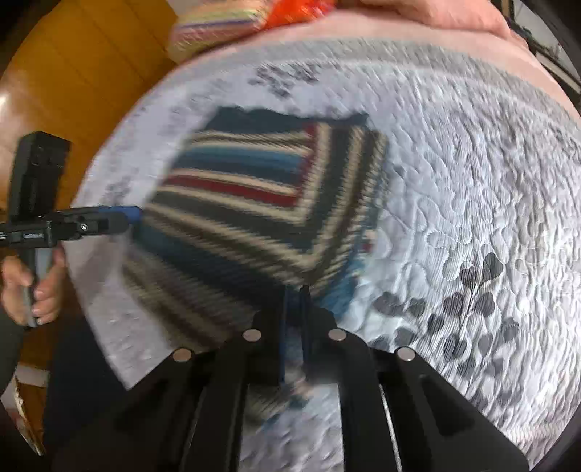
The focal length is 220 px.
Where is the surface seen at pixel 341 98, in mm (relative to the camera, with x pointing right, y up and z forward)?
(68, 192, 260)

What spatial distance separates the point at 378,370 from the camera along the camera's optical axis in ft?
0.207

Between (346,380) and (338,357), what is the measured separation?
15mm

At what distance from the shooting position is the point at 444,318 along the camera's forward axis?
0.137 meters

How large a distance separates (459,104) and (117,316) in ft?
1.891

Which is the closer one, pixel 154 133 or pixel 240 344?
pixel 240 344

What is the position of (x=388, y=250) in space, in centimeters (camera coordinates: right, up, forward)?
(7.9, -1.0, 17.1)

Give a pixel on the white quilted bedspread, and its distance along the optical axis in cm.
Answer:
(472, 182), 16.5 cm

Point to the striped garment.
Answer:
[254, 203]

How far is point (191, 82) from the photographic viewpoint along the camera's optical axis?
0.474 meters

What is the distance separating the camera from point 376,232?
0.583ft

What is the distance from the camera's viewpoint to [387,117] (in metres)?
0.223

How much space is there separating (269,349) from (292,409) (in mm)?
121

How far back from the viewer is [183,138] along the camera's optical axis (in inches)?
13.32

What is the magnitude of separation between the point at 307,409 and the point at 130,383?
0.236 meters

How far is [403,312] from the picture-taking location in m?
0.151

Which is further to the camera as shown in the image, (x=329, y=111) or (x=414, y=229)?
(x=329, y=111)

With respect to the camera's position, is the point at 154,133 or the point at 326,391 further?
the point at 154,133

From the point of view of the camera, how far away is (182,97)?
17.24 inches
